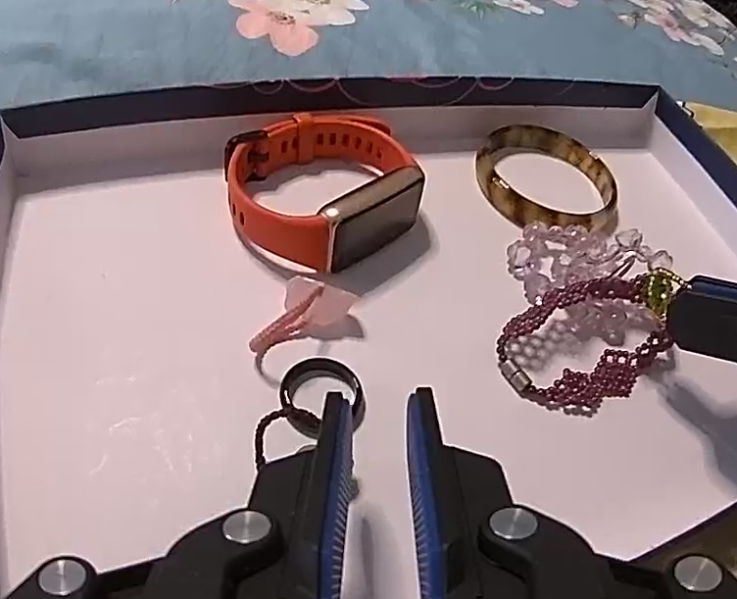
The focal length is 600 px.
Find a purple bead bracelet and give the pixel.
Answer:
(575, 345)

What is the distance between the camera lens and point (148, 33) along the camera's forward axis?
372mm

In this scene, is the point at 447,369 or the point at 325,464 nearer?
the point at 325,464

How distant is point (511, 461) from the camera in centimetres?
16.0

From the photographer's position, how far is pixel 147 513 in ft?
0.441

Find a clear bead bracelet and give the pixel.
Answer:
[575,252]

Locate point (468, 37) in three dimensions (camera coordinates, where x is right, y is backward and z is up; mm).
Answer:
(85, -474, 221)

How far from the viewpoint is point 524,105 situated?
0.246m

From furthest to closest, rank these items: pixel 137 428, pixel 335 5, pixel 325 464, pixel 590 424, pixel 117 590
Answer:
pixel 335 5
pixel 590 424
pixel 137 428
pixel 325 464
pixel 117 590

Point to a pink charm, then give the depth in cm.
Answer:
(306,316), 17.3 cm

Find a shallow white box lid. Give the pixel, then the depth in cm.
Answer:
[56, 330], 16.1 cm

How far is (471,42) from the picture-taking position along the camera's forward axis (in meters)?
0.467

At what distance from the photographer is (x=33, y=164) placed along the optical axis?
0.626 ft

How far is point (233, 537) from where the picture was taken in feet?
0.255

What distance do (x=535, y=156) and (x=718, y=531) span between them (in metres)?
0.171

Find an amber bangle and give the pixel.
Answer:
[548, 188]

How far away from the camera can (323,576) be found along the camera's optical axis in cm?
7.6

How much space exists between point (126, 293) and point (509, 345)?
0.388 ft

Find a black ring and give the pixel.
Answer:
(322,394)

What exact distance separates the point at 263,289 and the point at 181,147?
6.7 centimetres

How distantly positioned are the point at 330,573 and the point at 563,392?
0.117m

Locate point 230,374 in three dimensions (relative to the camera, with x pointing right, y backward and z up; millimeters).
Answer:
(-38, -164, -21)

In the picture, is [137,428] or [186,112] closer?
[137,428]
